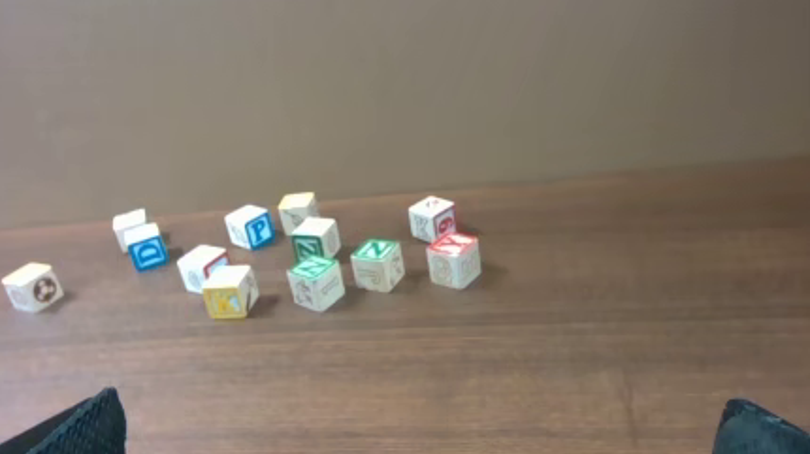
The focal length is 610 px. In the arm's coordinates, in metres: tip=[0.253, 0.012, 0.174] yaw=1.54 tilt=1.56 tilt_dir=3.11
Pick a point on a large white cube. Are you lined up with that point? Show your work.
Large white cube: at (453, 253)
Spot straight below the gripper: below the image
Offset right in the image ≈ 0.001 m
Offset up in the image ≈ 0.329 m
Image right, in the arm's axes = (cos(yaw), sin(yaw)) = (cos(1.54), sin(1.54)) = (0.031, 1.000)
Image up, in the arm's axes = (-sin(yaw), cos(yaw)) = (-1.000, 0.031)
Move = offset right * image right + offset up * image up = 0.001 * (0.031, 1.000) + 0.329 * (-1.000, 0.031) = (-0.329, 0.011) m
Goal = tip + move = (0.253, 0.012) + (-0.329, 0.011) = (-0.076, 0.023) m
Distance to move = sqrt((-0.329)^2 + 0.011^2) = 0.329 m
Lined up (within 0.02 m)? 0.329 >= 0.02, so no
